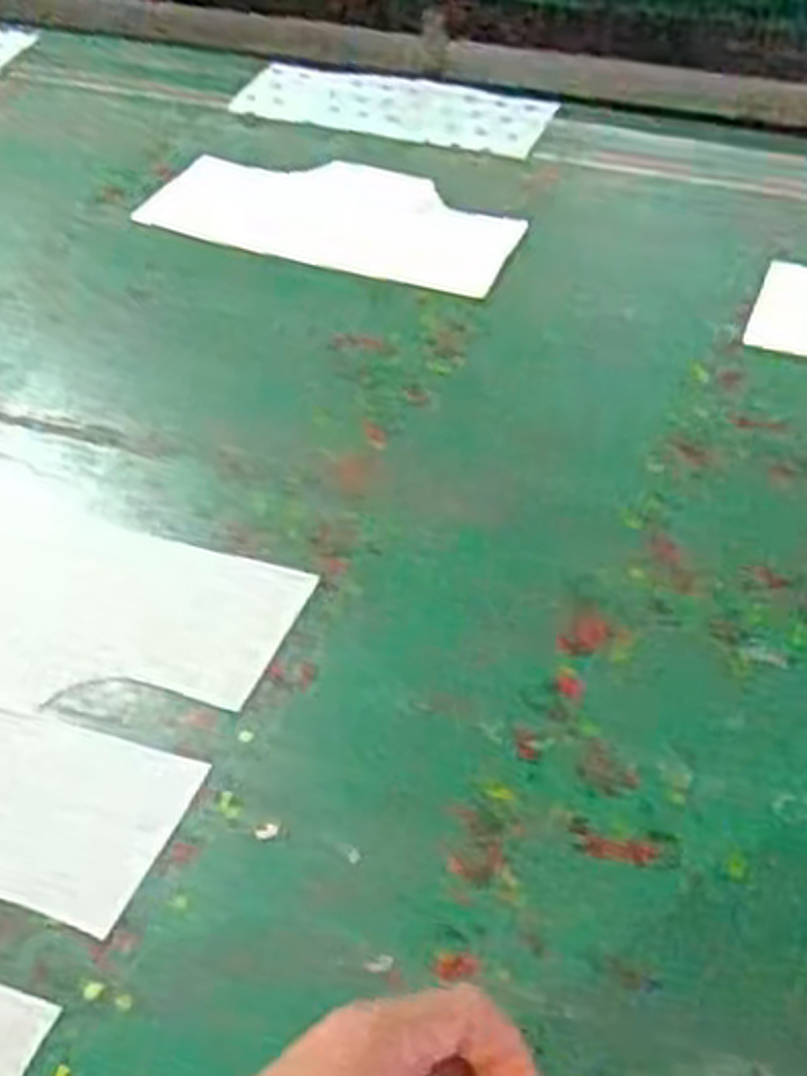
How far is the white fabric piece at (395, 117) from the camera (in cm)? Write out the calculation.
Opposite edges: (247, 82), (544, 132)
True span ≈ 27.7 cm
Span in the image = sqrt((544 - 247)^2 + (132 - 82)^2) = 301 px
Focal length ≈ 1450 px
Depth = focal length * true span / span in the image = 1450 * 27.7 / 301 = 133.4 cm
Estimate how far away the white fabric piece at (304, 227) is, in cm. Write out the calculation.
Opposite edges: (167, 182), (513, 254)
True span ≈ 29.6 cm
Span in the image = sqrt((513 - 167)^2 + (254 - 182)^2) = 353 px
Depth = focal length * true span / span in the image = 1450 * 29.6 / 353 = 121.6 cm
